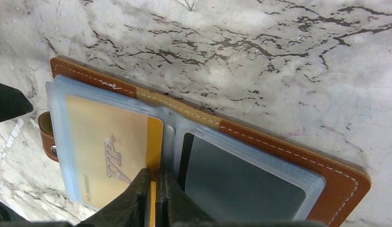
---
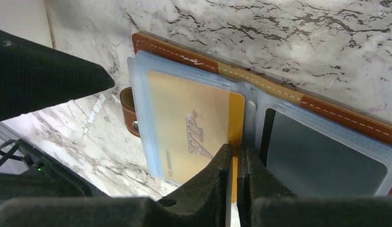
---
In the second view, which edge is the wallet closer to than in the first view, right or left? right
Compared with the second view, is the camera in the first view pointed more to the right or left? right
